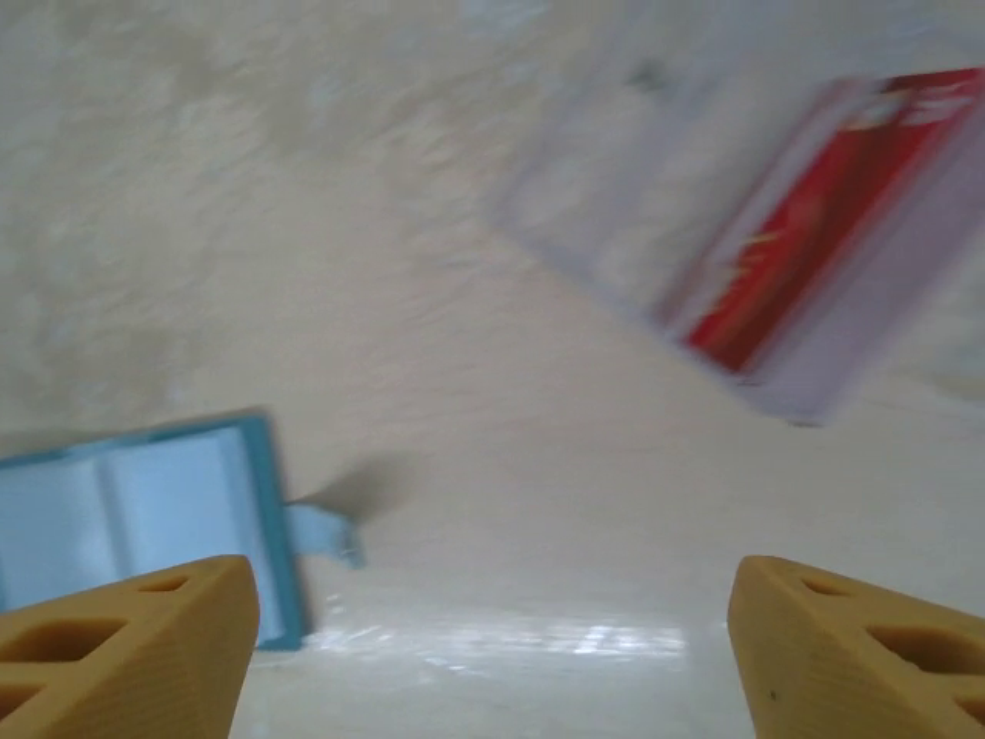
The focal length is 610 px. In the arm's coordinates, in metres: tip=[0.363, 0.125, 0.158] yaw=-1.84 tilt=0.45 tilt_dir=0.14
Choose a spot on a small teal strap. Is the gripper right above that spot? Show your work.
Small teal strap: at (319, 531)
Going straight down, the gripper lands at: (566, 432)
Offset right in the image ≈ -0.108 m
Offset up in the image ≈ -0.046 m
Image right, in the arm's axes = (cos(yaw), sin(yaw)) = (cos(-1.84), sin(-1.84)) = (-0.266, -0.964)
Image up, in the arm's axes = (-sin(yaw), cos(yaw)) = (0.964, -0.266)
Move = offset right · image right + offset up · image up = -0.108 · (-0.266, -0.964) + (-0.046) · (0.964, -0.266) = (-0.016, 0.116) m
Target = tip + move = (0.363, 0.125) + (-0.016, 0.116) = (0.347, 0.241) m
Length of the move = √((-0.016)² + 0.116²) = 0.117 m
Lined up (within 0.02 m)? 0.117 ≥ 0.02, so no
